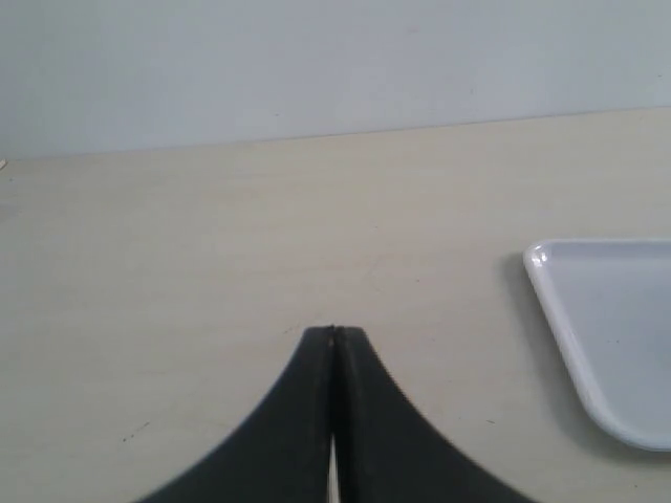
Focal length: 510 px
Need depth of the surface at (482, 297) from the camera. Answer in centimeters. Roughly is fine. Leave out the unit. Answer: 40
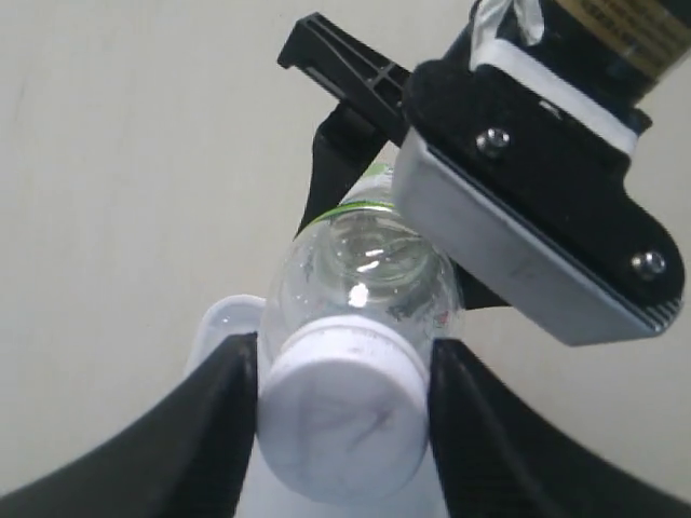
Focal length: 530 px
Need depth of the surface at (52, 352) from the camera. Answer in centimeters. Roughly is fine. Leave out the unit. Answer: 40
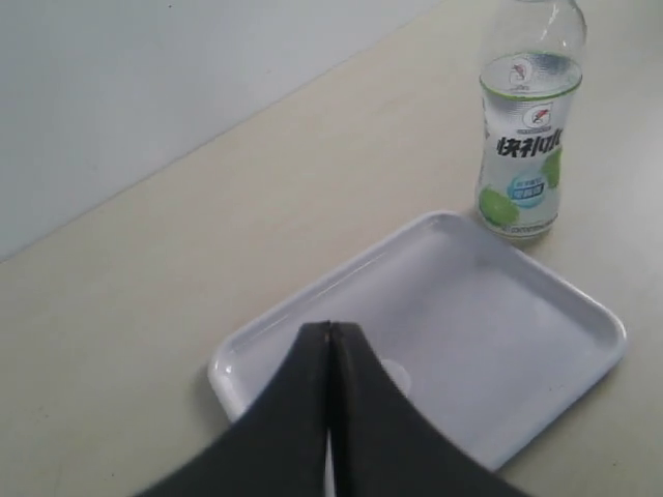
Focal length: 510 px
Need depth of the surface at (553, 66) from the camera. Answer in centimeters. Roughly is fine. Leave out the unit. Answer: 34
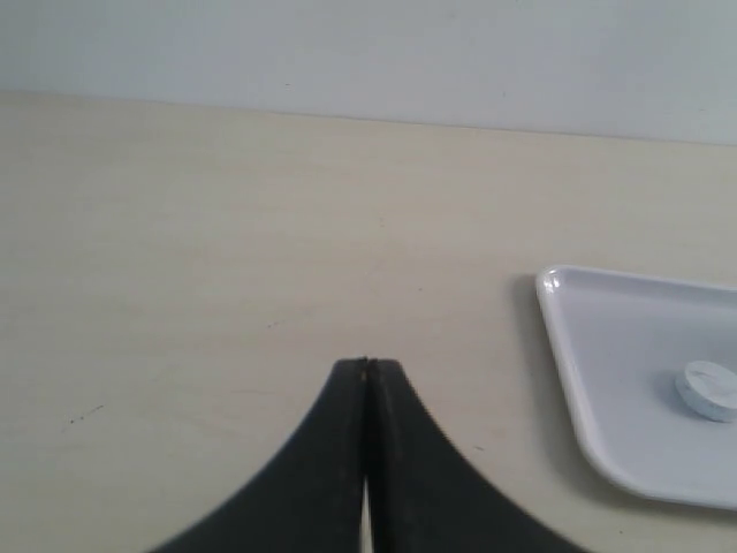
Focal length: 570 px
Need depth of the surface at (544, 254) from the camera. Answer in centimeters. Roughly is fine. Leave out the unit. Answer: 48
